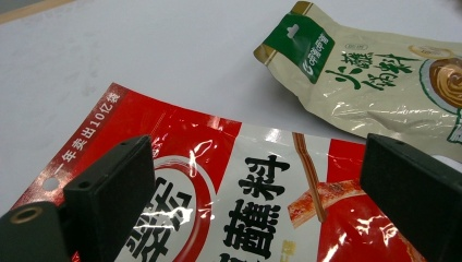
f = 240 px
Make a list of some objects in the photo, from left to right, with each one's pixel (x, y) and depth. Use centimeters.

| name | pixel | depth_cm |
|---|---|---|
| red seasoning packet | [227, 190] | 13.8 |
| beige green sauce packet | [409, 90] | 15.7 |

